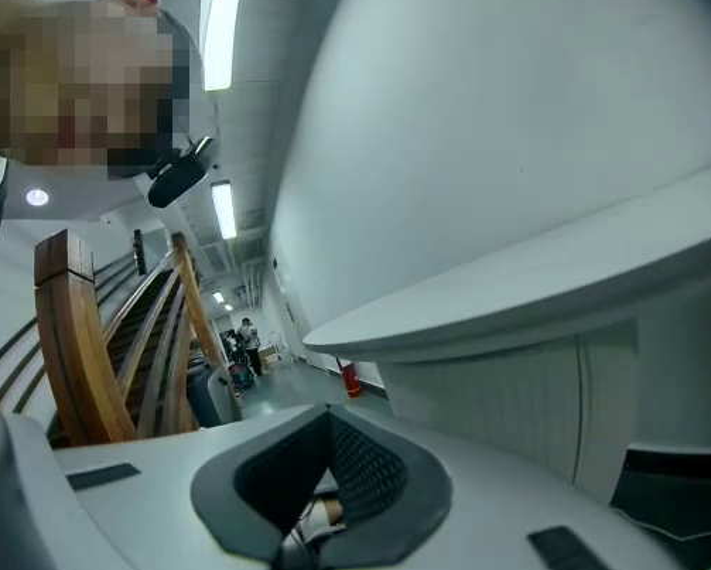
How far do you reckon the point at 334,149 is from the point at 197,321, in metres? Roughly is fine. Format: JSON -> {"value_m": 2.2}
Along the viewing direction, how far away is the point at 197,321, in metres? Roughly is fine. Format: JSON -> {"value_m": 2.0}
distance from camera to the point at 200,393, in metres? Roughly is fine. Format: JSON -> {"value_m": 1.3}
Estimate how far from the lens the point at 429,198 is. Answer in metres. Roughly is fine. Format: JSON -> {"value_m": 0.8}
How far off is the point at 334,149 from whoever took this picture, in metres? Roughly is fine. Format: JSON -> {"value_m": 1.3}
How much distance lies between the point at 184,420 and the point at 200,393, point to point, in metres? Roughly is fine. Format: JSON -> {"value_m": 0.4}
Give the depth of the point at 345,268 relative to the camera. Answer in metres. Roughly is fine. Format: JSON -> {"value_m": 1.5}
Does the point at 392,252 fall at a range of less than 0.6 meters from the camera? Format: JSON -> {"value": false}
